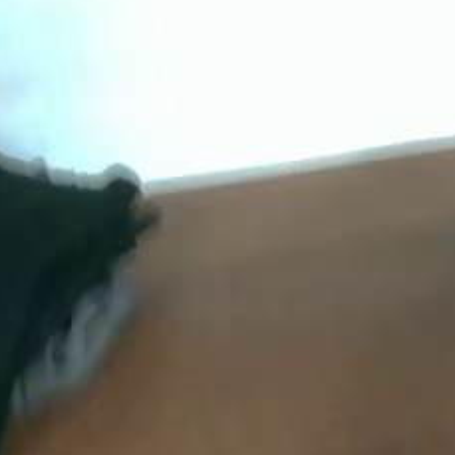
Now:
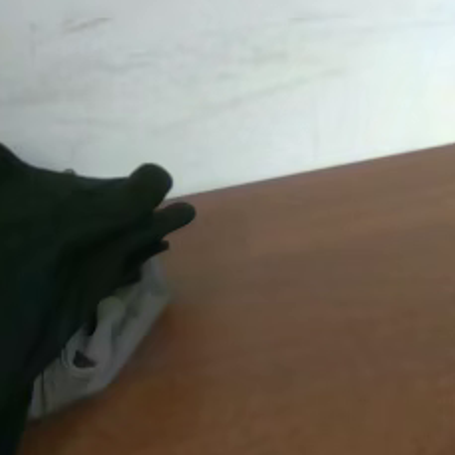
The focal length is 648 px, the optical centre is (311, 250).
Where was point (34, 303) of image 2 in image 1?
[20, 311]
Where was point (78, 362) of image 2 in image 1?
[55, 360]
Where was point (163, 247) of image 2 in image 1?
[131, 246]
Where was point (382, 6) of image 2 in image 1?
[342, 23]
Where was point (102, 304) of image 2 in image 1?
[77, 307]
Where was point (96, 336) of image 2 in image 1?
[70, 336]
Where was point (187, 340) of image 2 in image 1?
[153, 338]
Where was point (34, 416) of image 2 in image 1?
[16, 409]
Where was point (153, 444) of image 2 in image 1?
[124, 435]
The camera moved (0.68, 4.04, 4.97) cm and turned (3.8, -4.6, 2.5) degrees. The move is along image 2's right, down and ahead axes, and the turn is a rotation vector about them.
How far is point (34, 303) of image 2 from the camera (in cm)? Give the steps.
Same point in image 1: (20, 311)
Lens distortion: small
Without the rotation = (20, 311) rotated by (-3.8, 4.6, -2.5) degrees = (82, 363)
Parallax in y = 363 − 303 = 60 px
Pixels from centre = 363 − 250 = 113 px
Depth = (focal length × move down − pixels from centre × move ahead) ÷ parallax = (648 × 4.04 − 113 × 4.97) ÷ 60 = (2617.92 − 561.61) ÷ 60 = 2056.31 ÷ 60 = 34.3 cm
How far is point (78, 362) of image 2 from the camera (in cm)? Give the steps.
Same point in image 1: (55, 360)
Lens distortion: small
Without the rotation = (55, 360) rotated by (-3.8, 4.6, -2.5) degrees = (116, 411)
Parallax in y = 411 − 362 = 49 px
Pixels from centre = 411 − 250 = 161 px
Depth = (focal length × move down − pixels from centre × move ahead) ÷ parallax = (648 × 4.04 − 161 × 4.97) ÷ 49 = (2617.92 − 800.17) ÷ 49 = 1817.75 ÷ 49 = 37.1 cm
